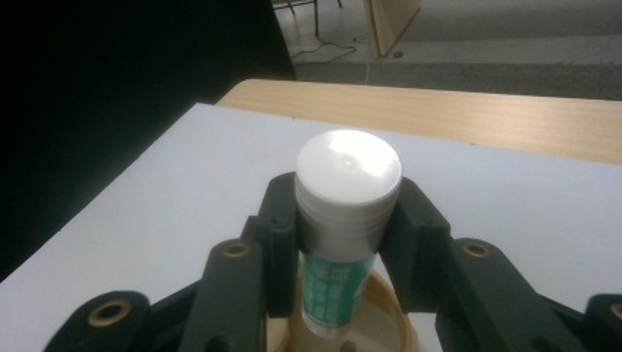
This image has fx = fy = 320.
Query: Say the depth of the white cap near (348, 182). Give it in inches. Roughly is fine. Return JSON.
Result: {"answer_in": 3}
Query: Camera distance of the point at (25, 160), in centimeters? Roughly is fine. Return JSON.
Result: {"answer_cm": 69}
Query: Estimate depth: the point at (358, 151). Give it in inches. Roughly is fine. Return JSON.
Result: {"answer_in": 3}
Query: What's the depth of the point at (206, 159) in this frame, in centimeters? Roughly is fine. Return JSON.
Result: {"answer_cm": 39}
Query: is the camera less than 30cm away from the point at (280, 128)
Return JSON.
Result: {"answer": false}
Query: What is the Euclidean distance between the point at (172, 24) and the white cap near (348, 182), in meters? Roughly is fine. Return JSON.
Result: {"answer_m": 1.04}
